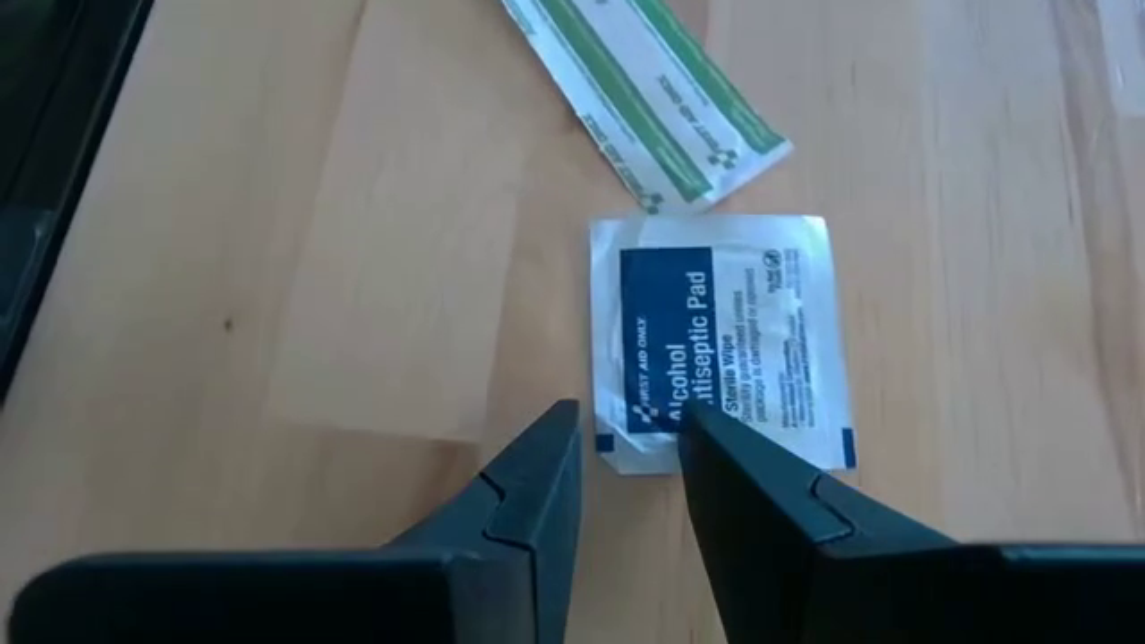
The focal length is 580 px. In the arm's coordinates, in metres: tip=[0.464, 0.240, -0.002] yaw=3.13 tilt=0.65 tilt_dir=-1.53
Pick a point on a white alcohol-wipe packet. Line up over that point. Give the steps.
White alcohol-wipe packet: pixel (727, 340)
Going straight down, the gripper lands at: (635, 421)
Error right in the image ≈ 0.017 m
Error up in the image ≈ 0.015 m
Image right, in the arm's axes = (cos(yaw), sin(yaw)) = (cos(3.13), sin(3.13)) = (-1.000, 0.012)
Image up, in the arm's axes = (-sin(yaw), cos(yaw)) = (-0.012, -1.000)
Move = error right × image right + error up × image up = 0.017 × (-1.000, 0.012) + 0.015 × (-0.012, -1.000) = (-0.017, -0.015) m
Goal = tip + move = (0.464, 0.240) + (-0.017, -0.015) = (0.447, 0.225) m
Distance to move = √((-0.017)² + (-0.015)²) = 0.023 m
Lined up already (within 0.02 m)? 0.023 ≥ 0.02, so no
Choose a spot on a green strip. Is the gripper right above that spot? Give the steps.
Green strip: pixel (646, 90)
Going straight down, the gripper lands at: (635, 421)
Error right in the image ≈ 0.003 m
Error up in the image ≈ 0.070 m
Image right, in the arm's axes = (cos(yaw), sin(yaw)) = (cos(3.13), sin(3.13)) = (-1.000, 0.012)
Image up, in the arm's axes = (-sin(yaw), cos(yaw)) = (-0.012, -1.000)
Move = error right × image right + error up × image up = 0.003 × (-1.000, 0.012) + 0.070 × (-0.012, -1.000) = (-0.004, -0.070) m
Goal = tip + move = (0.464, 0.240) + (-0.004, -0.070) = (0.460, 0.170) m
Distance to move = √((-0.004)² + (-0.070)²) = 0.070 m
Lined up (within 0.02 m)? 0.070 ≥ 0.02, so no
